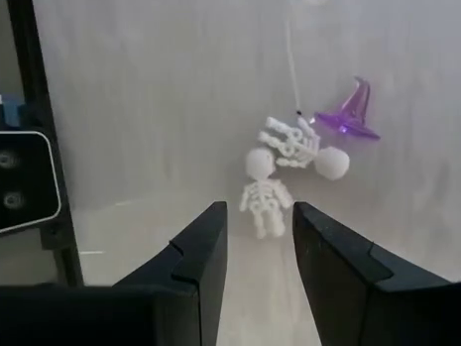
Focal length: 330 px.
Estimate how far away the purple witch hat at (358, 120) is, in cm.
12.1
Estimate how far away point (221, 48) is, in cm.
13.4
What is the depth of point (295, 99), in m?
0.127
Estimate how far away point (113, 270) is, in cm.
15.9
